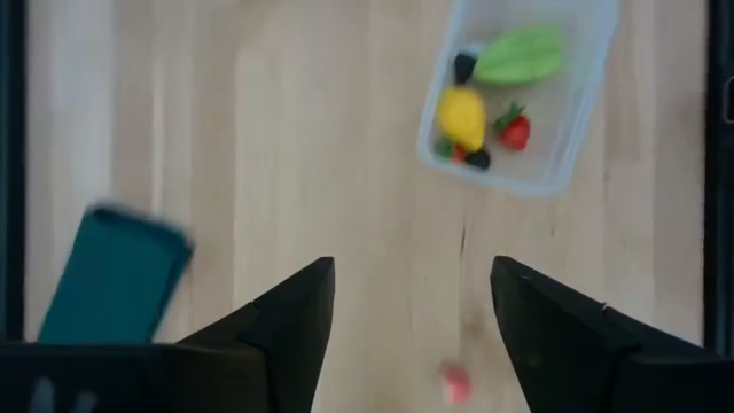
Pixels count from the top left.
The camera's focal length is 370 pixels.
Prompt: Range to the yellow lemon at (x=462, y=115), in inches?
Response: From the lens, the yellow lemon at (x=462, y=115) is about 13.2 inches away.

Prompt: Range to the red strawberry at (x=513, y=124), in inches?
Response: From the lens, the red strawberry at (x=513, y=124) is about 14.1 inches away.

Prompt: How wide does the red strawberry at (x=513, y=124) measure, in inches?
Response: Width-wise, the red strawberry at (x=513, y=124) comes in at 1.3 inches.

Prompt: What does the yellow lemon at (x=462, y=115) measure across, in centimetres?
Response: For the yellow lemon at (x=462, y=115), the width is 4.5 centimetres.

